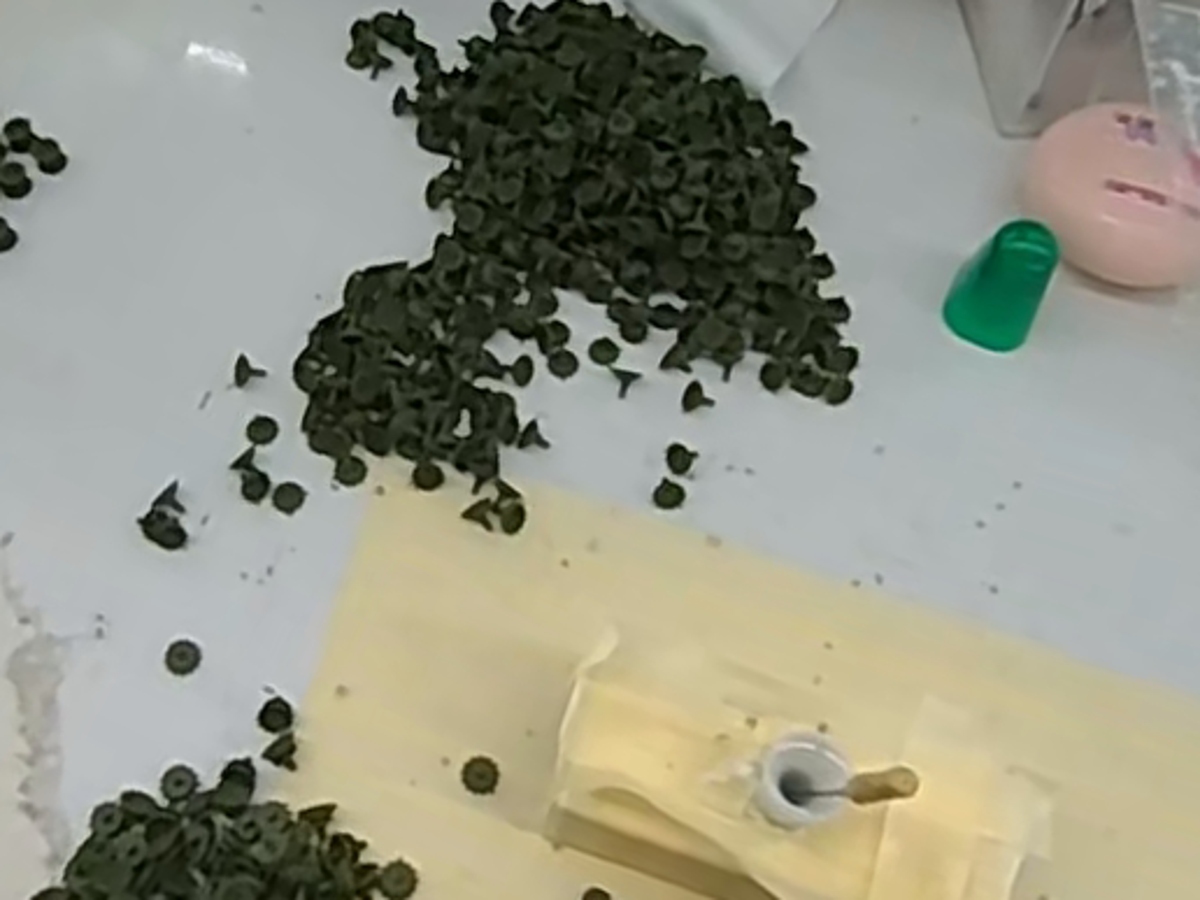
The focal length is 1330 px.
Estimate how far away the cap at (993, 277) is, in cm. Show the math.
Edges: (1029, 219), (975, 347)
Actual size ≈ 3.2 cm
Apparent size = √((1029 - 975)² + (347 - 219)²) = 139 px
Depth = focal length · actual size / apparent size = 1330 · 3.2 / 139 = 30.6 cm
